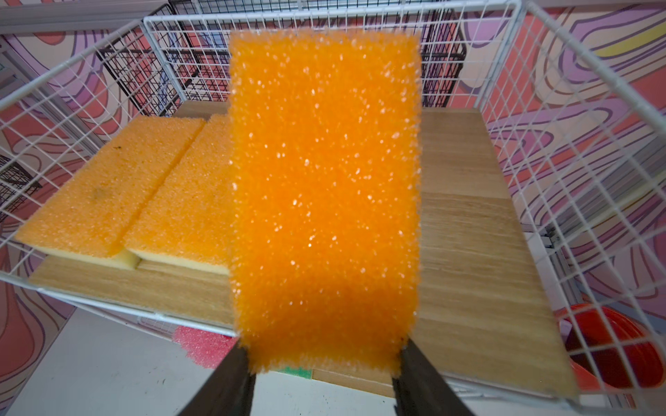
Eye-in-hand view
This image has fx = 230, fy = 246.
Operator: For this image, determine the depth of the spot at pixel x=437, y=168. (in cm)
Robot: ~16.5 cm
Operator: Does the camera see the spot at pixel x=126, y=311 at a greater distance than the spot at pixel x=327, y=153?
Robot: yes
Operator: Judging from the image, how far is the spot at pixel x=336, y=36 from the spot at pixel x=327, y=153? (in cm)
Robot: ~3.6 cm
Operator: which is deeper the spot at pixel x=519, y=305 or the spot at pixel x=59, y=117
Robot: the spot at pixel x=59, y=117
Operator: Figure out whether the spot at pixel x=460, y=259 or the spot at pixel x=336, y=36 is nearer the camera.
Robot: the spot at pixel x=336, y=36
